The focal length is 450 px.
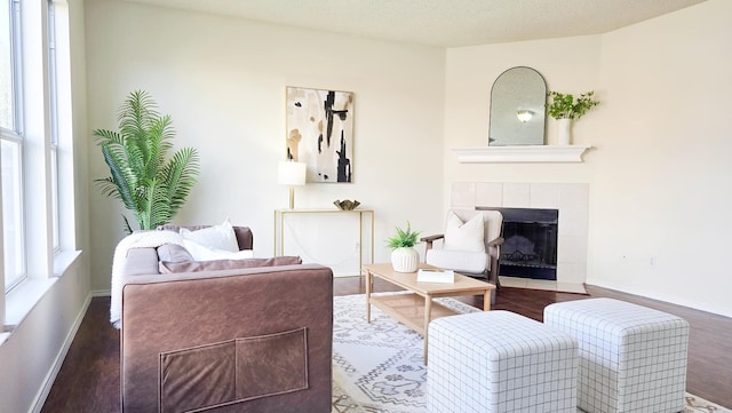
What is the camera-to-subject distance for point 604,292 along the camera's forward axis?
4941 millimetres

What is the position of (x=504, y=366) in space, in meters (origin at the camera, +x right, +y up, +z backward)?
(0.58, -0.67, -1.86)

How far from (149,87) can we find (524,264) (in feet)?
15.6

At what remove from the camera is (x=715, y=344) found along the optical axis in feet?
10.8

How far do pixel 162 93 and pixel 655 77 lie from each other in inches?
203

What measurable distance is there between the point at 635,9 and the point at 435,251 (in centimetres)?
315

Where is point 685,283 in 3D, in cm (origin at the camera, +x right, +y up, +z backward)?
(315, -76, -441)

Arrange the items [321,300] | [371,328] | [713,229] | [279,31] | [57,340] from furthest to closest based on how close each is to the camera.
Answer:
[279,31] → [713,229] → [371,328] → [57,340] → [321,300]

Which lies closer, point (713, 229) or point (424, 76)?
point (713, 229)

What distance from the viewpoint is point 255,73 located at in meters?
4.99

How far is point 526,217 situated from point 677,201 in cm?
158

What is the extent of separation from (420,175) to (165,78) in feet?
10.5

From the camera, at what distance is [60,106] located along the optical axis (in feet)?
11.5

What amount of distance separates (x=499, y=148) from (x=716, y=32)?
2292mm

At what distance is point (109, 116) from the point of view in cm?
441

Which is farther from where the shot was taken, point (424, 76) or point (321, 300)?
point (424, 76)

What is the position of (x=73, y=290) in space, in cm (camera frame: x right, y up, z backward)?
(-224, -64, -343)

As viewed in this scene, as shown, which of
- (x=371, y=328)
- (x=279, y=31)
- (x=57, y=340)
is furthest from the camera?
(x=279, y=31)

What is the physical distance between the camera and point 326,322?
201 cm

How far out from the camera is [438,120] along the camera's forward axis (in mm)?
5906

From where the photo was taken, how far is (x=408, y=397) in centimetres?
241

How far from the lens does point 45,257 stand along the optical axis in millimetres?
2629

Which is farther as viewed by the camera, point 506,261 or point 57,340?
point 506,261
